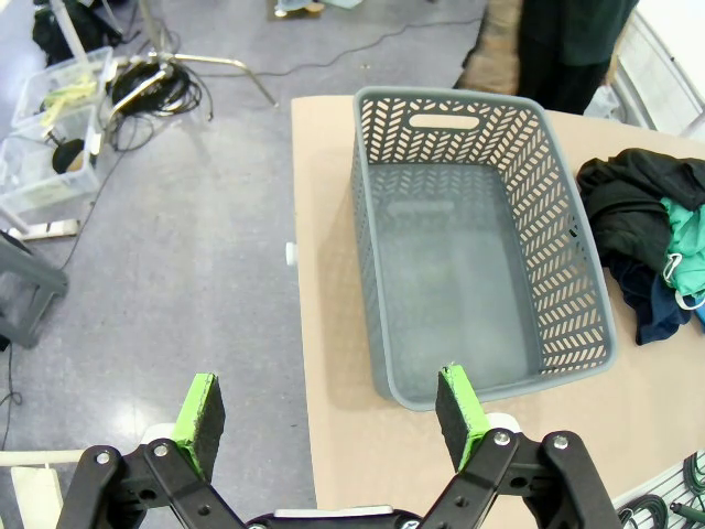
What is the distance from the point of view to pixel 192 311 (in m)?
1.25

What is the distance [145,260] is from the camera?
1.30m

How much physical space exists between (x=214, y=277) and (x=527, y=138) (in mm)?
1115

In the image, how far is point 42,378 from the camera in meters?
1.10

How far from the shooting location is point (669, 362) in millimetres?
445

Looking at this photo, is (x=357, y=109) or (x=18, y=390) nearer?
(x=357, y=109)

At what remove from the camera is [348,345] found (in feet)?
1.35

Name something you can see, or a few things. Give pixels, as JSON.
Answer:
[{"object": "grey basket", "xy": [474, 122]}]

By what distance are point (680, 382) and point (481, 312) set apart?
1.213 feet

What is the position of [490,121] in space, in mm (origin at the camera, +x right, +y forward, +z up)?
(162, 426, 168)

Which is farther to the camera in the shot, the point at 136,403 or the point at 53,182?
the point at 53,182

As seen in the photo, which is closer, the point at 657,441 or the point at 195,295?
the point at 657,441

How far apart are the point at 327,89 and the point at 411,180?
1.34 meters

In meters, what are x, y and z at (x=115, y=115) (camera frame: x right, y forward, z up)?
(-1.071, 1.490, 0.678)

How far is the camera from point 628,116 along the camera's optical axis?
6.371 feet

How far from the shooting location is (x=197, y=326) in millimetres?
1232

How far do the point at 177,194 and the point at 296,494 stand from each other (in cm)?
113.4

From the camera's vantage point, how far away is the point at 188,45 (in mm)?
1697
